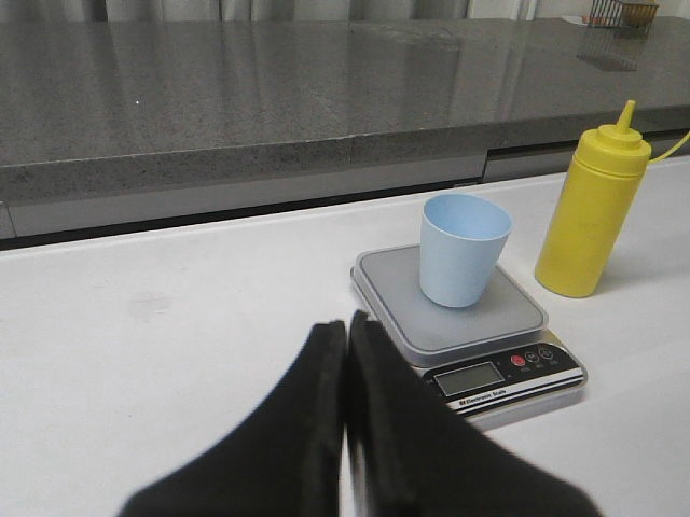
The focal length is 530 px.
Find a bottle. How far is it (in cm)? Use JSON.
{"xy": [609, 162], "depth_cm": 46.8}
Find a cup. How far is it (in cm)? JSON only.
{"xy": [454, 241], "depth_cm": 42.3}
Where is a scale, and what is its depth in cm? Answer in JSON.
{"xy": [490, 358], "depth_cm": 44.7}
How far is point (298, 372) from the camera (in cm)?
9.5
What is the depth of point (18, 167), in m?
0.517
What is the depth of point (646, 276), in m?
0.596
